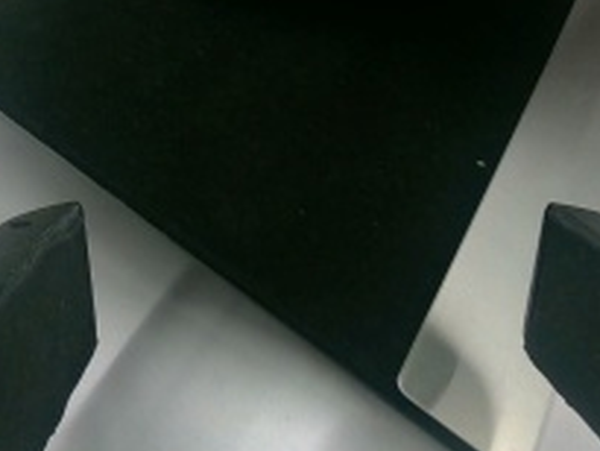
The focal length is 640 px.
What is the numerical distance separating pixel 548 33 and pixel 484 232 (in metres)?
0.07

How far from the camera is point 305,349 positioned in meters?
0.12

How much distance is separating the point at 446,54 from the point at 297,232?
67mm

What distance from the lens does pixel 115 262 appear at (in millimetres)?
120

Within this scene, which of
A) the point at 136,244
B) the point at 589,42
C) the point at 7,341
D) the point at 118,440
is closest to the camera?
the point at 7,341

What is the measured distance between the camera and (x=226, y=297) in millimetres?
120

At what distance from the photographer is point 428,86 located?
0.15 metres

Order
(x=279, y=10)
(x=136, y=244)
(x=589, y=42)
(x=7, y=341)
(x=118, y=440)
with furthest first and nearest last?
1. (x=589, y=42)
2. (x=279, y=10)
3. (x=136, y=244)
4. (x=118, y=440)
5. (x=7, y=341)

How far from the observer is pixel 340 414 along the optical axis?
111 millimetres

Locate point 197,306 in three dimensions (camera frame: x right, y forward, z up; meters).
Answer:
(-0.019, 0.118, -0.015)

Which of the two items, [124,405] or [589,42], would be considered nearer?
[124,405]

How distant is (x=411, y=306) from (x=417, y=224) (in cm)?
1.9

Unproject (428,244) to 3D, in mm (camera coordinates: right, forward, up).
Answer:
(27, 133, -4)

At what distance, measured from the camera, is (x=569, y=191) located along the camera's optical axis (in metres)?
0.15

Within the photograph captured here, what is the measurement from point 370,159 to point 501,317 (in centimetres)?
4.3

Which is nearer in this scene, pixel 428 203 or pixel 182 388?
pixel 182 388

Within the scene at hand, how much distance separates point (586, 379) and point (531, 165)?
7.8 cm

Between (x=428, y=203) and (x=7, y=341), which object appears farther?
(x=428, y=203)

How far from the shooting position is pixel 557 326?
0.09 meters

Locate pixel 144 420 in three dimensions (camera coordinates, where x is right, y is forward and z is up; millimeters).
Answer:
(-26, 104, -33)

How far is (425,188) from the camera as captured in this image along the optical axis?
140mm

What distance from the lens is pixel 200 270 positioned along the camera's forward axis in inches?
4.81

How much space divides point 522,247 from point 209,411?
0.08 meters
